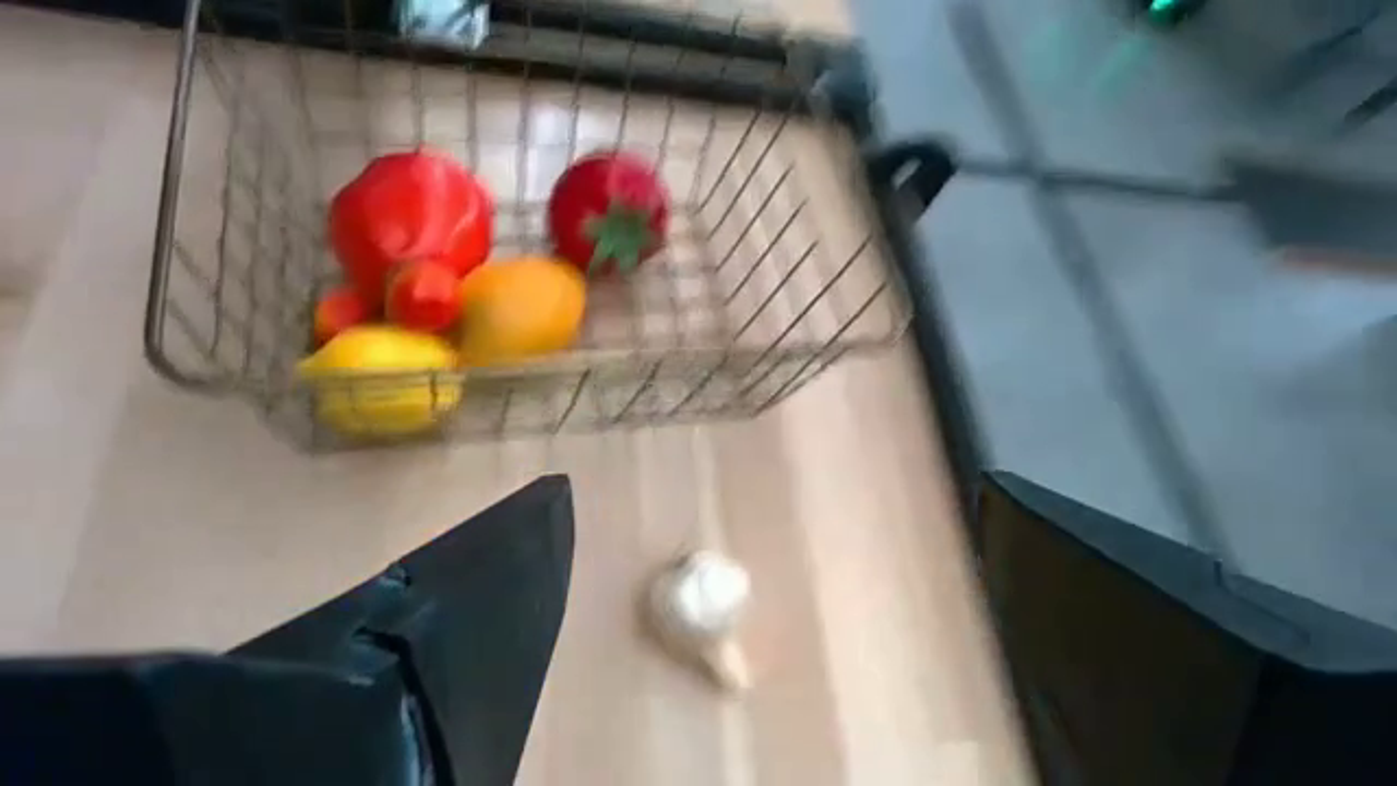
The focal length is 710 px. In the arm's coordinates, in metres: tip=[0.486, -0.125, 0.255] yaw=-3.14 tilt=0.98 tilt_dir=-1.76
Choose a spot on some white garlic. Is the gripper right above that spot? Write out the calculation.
White garlic: at (699, 608)
Where the gripper would land: (558, 745)
Gap right in the image: about 0.051 m
Gap up in the image: about 0.052 m
Image right, in the arm's axes = (cos(yaw), sin(yaw)) = (cos(-3.14), sin(-3.14)) = (-1.000, -0.002)
Image up, in the arm's axes = (-sin(yaw), cos(yaw)) = (0.002, -1.000)
Move = gap right * image right + gap up * image up = 0.051 * (-1.000, -0.002) + 0.052 * (0.002, -1.000) = (-0.051, -0.052) m
New position = tip + move = (0.486, -0.125) + (-0.051, -0.052) = (0.435, -0.177) m
Distance to move = sqrt((-0.051)^2 + (-0.052)^2) = 0.073 m
Lined up (within 0.02 m)? 0.073 >= 0.02, so no
